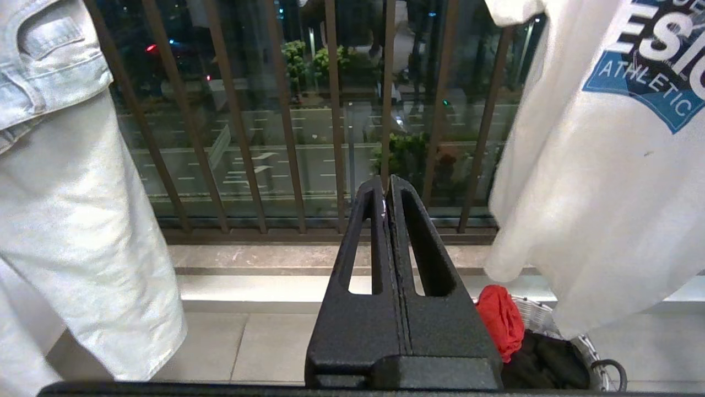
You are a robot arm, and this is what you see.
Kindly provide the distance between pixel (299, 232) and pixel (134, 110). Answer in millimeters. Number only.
563
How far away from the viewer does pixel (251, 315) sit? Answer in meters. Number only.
1.248
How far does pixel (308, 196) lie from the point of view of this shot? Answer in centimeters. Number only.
109.3
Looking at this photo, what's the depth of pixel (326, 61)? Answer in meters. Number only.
0.830
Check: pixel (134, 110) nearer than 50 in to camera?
yep
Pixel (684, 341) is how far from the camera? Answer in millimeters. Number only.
1113
